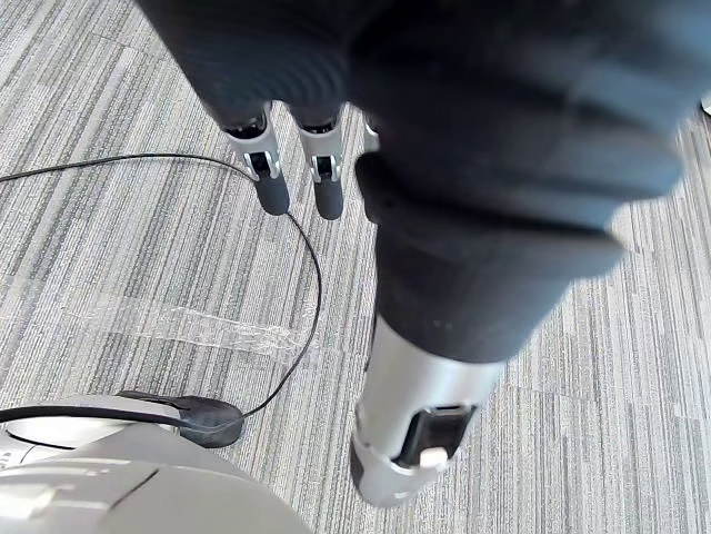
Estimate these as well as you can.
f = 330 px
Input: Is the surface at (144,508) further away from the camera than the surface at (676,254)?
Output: No
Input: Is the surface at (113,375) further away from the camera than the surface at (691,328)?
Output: No
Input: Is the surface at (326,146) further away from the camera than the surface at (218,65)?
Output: Yes
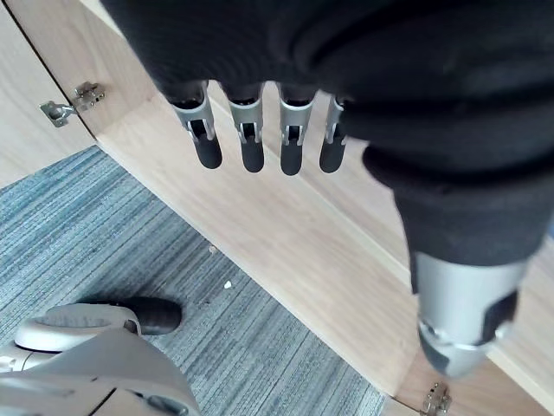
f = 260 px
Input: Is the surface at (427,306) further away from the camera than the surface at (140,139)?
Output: No
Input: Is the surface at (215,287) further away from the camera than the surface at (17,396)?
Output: Yes
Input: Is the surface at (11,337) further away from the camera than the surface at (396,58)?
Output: Yes
